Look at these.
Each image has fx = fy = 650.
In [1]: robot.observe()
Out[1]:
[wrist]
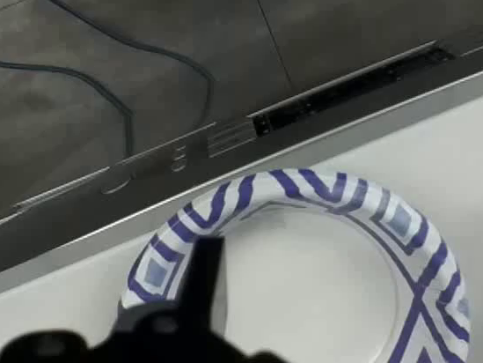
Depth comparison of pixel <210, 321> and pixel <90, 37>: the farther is pixel <90, 37>.
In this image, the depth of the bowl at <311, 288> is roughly 30.4 centimetres.
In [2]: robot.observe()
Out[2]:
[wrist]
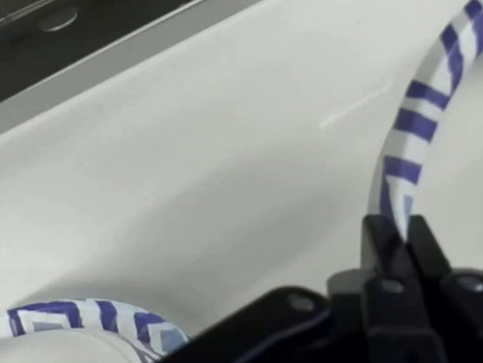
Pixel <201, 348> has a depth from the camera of 10.8 centimetres.
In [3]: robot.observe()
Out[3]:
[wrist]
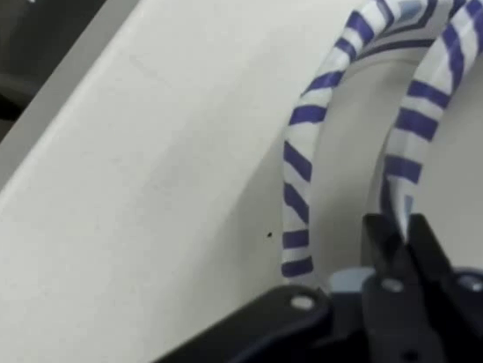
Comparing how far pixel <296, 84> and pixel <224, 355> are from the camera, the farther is pixel <296, 84>.
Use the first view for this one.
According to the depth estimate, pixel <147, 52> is 110.4 centimetres from the camera.
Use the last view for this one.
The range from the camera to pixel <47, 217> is 18.9 centimetres.
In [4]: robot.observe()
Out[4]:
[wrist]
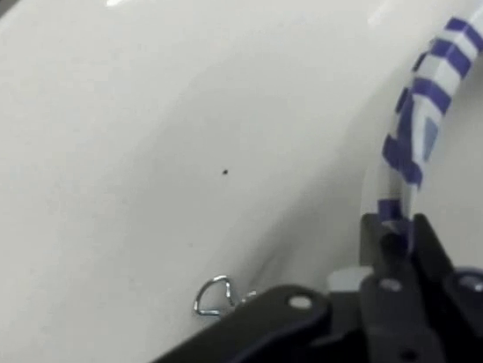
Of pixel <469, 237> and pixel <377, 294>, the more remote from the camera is pixel <469, 237>.
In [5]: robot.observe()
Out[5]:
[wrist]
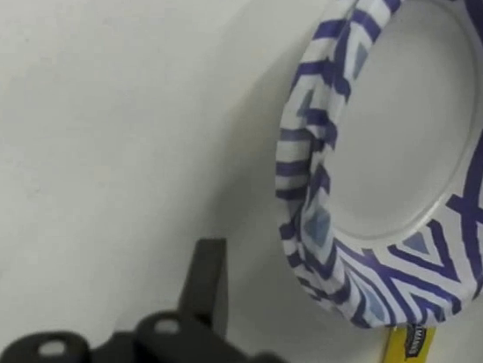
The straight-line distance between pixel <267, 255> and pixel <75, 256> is 7.9 centimetres.
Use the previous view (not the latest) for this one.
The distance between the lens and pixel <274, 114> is 23.0 centimetres.
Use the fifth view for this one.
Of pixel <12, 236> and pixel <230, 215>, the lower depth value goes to pixel <12, 236>.
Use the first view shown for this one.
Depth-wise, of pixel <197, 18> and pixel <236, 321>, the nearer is pixel <236, 321>.
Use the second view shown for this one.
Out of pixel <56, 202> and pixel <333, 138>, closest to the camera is pixel <56, 202>.
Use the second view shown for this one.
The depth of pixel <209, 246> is 29.9 centimetres.
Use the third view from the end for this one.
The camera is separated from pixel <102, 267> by 19.9 centimetres.
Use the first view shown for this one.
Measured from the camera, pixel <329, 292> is 30.4 centimetres away.
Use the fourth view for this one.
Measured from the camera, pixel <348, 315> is 12.5 centimetres away.
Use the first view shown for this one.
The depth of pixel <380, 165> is 29.2 centimetres.
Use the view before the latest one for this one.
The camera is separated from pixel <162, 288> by 21.8 centimetres.
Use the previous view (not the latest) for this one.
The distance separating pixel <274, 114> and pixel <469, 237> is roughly 12.4 centimetres.
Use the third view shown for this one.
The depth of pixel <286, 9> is 21.9 centimetres.
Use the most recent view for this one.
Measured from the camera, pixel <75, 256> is 20.9 centimetres away.
